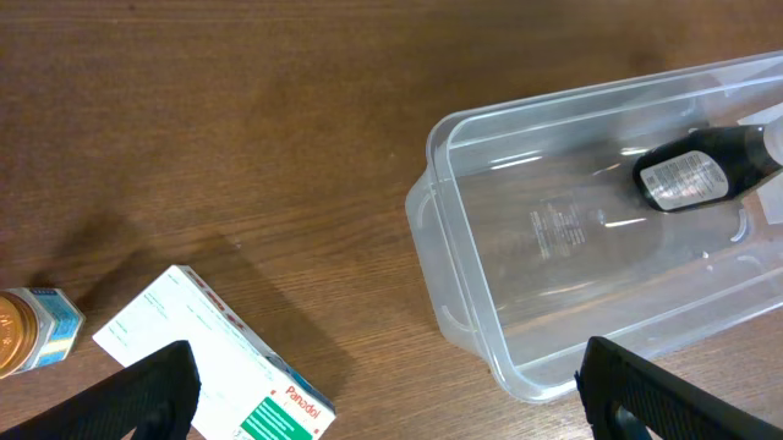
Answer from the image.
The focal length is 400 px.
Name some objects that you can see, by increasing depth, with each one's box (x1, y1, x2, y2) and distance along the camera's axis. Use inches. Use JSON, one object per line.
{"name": "small jar", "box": [0, 288, 84, 379], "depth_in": 7.1}
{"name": "white cardboard box", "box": [93, 265, 335, 440], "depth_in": 8.0}
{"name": "dark bottle", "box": [633, 119, 783, 213], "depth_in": 9.9}
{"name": "clear plastic bin", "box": [406, 53, 783, 402], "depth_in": 11.4}

